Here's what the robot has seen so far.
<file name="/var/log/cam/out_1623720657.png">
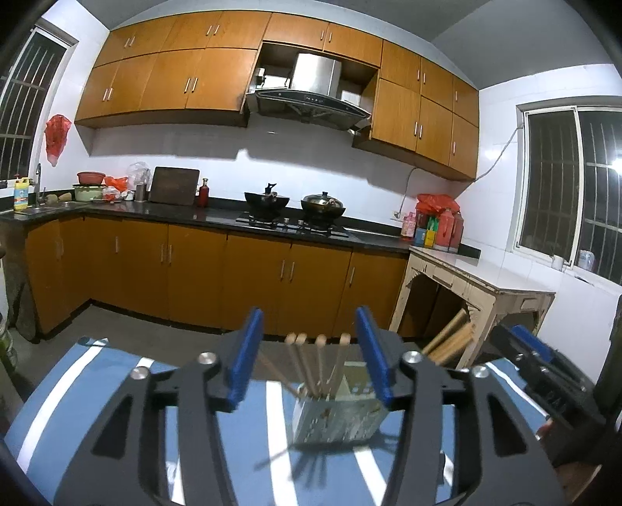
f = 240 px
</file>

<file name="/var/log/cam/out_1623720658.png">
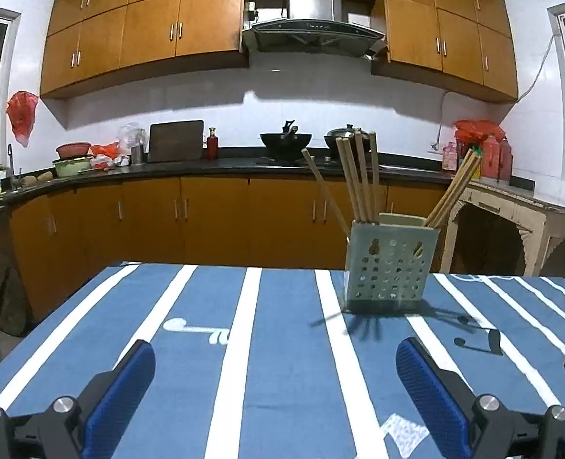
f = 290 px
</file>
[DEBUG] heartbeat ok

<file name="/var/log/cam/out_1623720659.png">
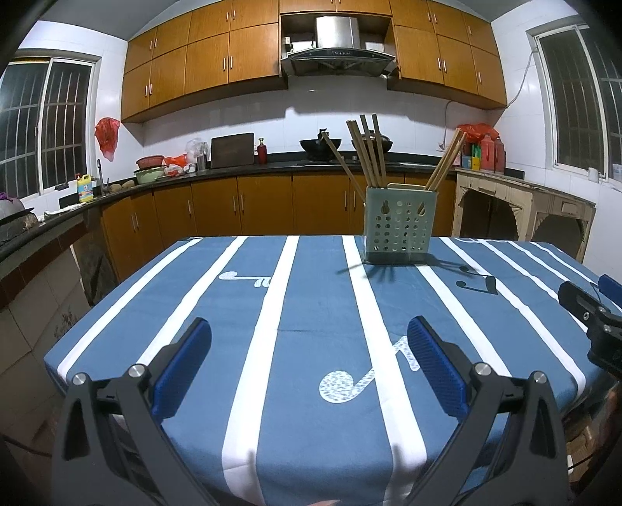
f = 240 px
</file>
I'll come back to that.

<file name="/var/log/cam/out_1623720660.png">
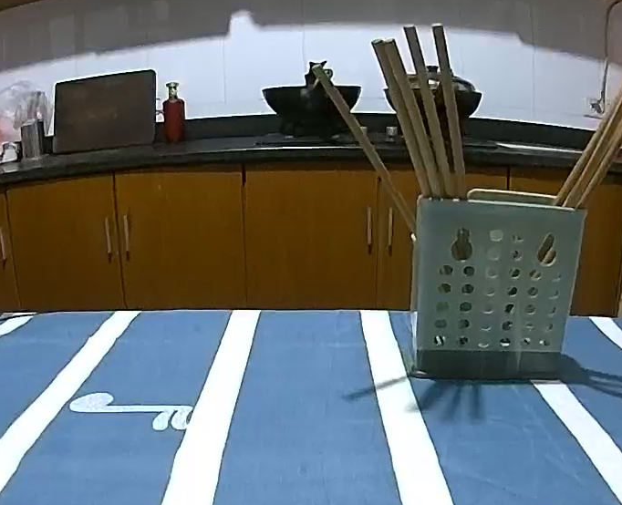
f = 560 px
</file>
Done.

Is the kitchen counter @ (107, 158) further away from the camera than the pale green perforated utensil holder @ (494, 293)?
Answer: yes
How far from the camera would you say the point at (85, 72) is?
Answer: 6.8ft
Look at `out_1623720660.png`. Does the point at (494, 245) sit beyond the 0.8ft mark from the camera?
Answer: yes
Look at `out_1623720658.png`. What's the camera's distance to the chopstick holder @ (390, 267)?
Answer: 1.3ft
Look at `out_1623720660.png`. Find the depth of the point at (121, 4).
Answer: 6.6ft
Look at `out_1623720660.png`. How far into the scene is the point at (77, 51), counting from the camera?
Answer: 6.7ft
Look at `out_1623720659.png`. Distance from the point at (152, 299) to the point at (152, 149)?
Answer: 8.2ft
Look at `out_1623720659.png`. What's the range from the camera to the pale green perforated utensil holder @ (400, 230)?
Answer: 1.4ft
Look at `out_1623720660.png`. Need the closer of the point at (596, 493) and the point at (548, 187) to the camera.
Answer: the point at (596, 493)
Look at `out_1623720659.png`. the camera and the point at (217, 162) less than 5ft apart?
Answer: no
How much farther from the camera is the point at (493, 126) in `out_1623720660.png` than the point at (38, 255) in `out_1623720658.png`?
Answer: 2.9ft
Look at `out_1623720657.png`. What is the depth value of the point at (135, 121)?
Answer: 4.5ft
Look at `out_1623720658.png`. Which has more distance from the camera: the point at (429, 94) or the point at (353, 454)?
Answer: the point at (429, 94)
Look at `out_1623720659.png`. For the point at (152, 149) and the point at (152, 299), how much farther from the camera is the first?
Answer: 5.4ft
